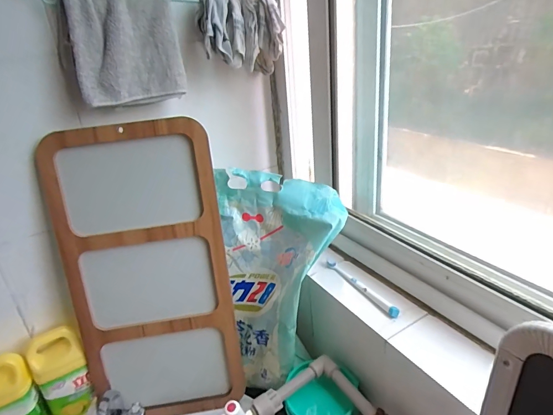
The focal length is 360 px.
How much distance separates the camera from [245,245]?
30.09 inches

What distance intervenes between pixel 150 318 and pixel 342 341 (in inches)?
14.77

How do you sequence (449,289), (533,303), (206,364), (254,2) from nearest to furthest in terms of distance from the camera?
(533,303) < (449,289) < (254,2) < (206,364)

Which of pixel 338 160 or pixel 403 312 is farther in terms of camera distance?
pixel 338 160

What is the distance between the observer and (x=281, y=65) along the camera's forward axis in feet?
2.48

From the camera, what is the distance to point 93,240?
2.163 ft

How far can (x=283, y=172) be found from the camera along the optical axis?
90.4cm

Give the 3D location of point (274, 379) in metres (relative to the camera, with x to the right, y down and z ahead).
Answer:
(-0.004, 0.344, 0.743)

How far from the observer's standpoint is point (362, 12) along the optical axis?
58.7 centimetres

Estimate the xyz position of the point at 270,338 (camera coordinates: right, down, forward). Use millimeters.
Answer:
(-12, 262, 737)

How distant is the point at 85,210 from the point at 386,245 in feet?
1.88

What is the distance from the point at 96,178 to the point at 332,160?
0.47 meters

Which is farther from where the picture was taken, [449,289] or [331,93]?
[331,93]

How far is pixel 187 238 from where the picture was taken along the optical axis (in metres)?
0.67

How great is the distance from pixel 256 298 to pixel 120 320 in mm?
274

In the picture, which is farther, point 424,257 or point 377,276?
point 377,276

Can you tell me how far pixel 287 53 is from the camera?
0.75 metres

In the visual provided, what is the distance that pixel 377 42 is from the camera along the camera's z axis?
0.60 metres

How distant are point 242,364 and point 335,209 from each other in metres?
0.38

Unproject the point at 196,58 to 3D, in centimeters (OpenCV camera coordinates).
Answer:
(-15.5, -28.7, 68.3)

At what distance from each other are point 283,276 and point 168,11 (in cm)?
52.7

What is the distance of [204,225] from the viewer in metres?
0.67

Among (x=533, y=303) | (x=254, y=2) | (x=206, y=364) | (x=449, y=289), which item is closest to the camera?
(x=533, y=303)
